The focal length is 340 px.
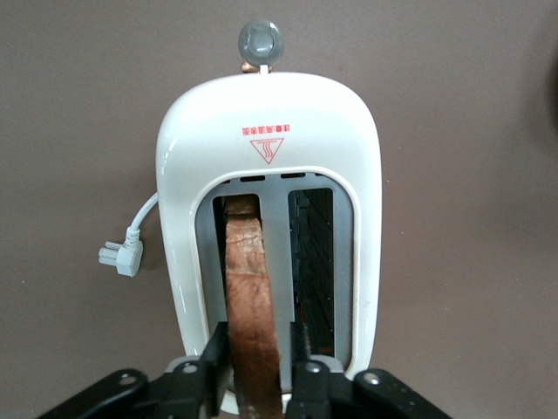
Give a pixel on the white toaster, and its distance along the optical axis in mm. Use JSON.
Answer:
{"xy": [270, 122], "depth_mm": 171}

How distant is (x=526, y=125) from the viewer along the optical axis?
35.8 centimetres

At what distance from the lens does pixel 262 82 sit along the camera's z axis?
172mm

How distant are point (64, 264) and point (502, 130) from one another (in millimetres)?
485

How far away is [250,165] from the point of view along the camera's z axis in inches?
6.95

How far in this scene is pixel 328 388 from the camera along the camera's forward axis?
108mm

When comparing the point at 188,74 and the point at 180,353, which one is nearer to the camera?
the point at 188,74

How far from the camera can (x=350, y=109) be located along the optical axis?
177mm

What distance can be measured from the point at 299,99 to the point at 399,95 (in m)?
0.205

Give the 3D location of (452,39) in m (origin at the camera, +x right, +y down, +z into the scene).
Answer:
(0.165, -0.168, 0.324)

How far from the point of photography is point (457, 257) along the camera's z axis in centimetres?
40.0

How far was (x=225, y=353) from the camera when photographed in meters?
0.140

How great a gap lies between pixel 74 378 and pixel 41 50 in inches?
13.90

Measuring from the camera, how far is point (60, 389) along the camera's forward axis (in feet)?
1.303

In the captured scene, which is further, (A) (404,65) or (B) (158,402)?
(A) (404,65)

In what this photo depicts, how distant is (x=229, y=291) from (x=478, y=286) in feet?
1.272

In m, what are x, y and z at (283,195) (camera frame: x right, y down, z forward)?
(0.001, -0.010, 0.189)

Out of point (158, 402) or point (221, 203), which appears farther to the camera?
point (221, 203)
